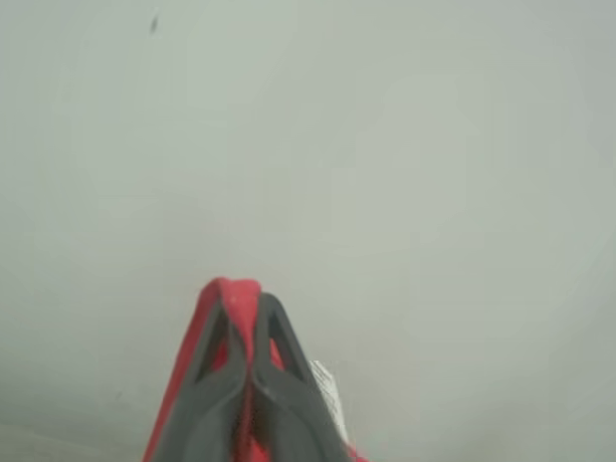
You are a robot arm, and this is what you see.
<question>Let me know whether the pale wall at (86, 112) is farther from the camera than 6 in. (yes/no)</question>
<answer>yes</answer>
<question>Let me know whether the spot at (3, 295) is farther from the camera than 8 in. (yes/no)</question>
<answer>yes</answer>
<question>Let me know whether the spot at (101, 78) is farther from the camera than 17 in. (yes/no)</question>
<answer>no</answer>
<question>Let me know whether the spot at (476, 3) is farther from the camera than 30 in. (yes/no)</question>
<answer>no</answer>
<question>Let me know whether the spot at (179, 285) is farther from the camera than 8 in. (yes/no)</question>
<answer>yes</answer>
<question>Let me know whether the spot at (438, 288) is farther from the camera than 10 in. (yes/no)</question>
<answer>yes</answer>
